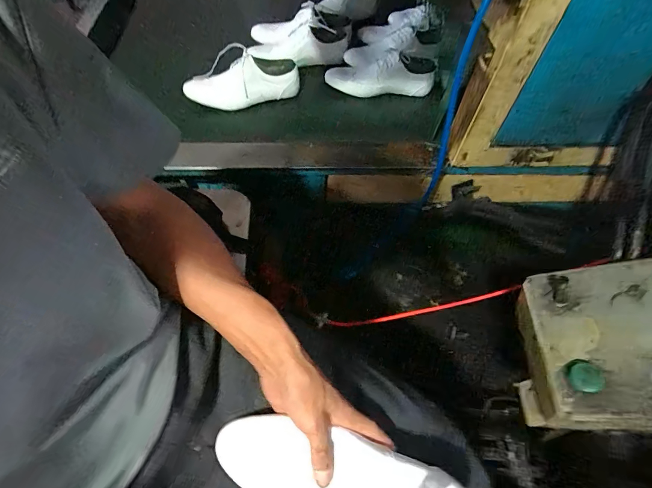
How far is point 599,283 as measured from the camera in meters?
0.58

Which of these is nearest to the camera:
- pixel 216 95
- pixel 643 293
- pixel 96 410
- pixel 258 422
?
pixel 96 410

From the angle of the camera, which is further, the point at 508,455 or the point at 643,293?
the point at 508,455

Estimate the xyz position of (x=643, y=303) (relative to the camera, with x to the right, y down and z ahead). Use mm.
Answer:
(493, 93, 552)

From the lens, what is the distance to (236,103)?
0.89 metres

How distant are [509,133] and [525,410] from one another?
56.3cm

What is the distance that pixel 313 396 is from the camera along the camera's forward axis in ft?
1.22

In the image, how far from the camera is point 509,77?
2.094ft

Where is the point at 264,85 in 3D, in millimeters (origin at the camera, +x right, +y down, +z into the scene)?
(-153, -394, 884)

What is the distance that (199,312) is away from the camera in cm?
40.2

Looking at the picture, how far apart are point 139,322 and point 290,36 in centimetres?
91.1

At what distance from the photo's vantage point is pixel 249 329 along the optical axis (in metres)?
0.39

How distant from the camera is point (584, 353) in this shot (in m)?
0.56

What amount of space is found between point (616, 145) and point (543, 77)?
11.30 inches

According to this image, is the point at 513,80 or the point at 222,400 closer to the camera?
the point at 222,400

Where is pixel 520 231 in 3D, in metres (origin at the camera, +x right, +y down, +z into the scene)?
(0.544, -0.034, 0.994)

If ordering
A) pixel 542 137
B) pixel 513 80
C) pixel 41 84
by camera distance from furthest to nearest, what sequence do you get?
pixel 542 137 → pixel 513 80 → pixel 41 84

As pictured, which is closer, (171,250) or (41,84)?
(41,84)

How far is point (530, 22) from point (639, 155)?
1.589 ft

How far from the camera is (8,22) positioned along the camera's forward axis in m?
0.21

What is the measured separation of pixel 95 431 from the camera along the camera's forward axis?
295 millimetres

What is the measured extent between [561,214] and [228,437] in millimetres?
961

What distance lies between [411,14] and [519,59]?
55.5cm
